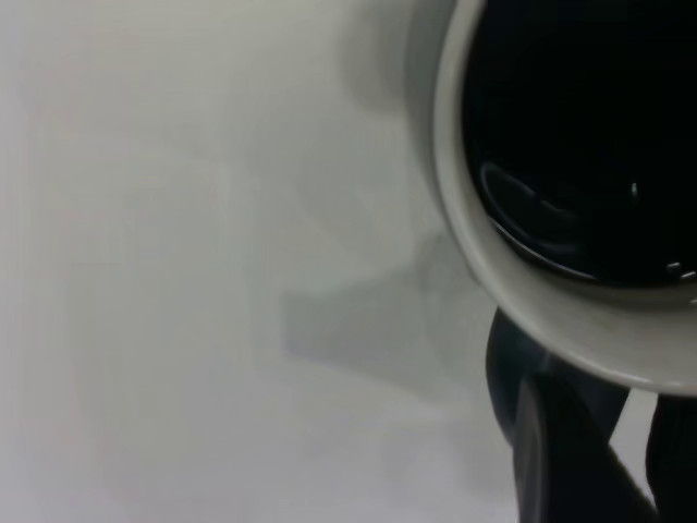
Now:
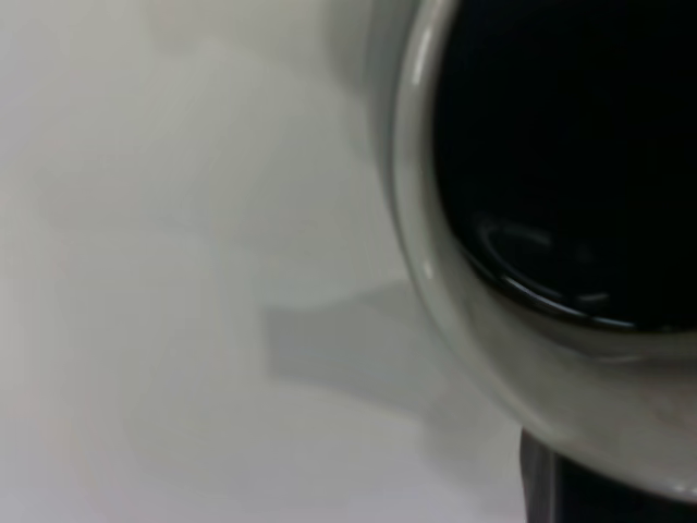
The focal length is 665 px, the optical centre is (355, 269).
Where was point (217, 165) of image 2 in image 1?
[268, 56]
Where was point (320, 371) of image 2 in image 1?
[335, 272]
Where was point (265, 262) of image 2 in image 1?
[299, 158]
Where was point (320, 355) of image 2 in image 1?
[338, 257]
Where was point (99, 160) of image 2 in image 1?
[157, 39]
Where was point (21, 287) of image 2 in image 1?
[61, 157]
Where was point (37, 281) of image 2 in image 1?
[78, 153]
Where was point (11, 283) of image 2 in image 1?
[52, 152]
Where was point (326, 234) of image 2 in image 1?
[361, 137]
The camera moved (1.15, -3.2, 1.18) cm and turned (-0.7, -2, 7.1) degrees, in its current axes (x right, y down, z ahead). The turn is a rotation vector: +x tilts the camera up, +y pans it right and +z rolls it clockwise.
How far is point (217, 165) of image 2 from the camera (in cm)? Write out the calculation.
Match in image 1: (268, 56)
Lens distortion: small
Corrected for the turn = (268, 56) rotated by (0.7, 2, -7.1) degrees = (265, 59)
Disparity in y = 59 - 165 = -106 px
Pixels from centre = 59 - 269 = -210 px
Depth = (focal length × move down - pixels from centre × move ahead) / disparity = (665 × (-3.2) - (-210) × 1.18) / (-106) = (-2128 - (-247.8)) / (-106) = -1880.2 / (-106) = 17.7 cm
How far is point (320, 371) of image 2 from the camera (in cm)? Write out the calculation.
Match in image 1: (335, 272)
Lens distortion: small
Corrected for the turn = (335, 272) rotated by (0.7, 2, -7.1) degrees = (358, 265)
Disparity in y = 265 - 371 = -106 px
Pixels from centre = 265 - 269 = -4 px
Depth = (focal length × move down - pixels from centre × move ahead) / disparity = (665 × (-3.2) - (-4) × 1.18) / (-106) = (-2128 - (-4.72)) / (-106) = -2123.28 / (-106) = 20.0 cm
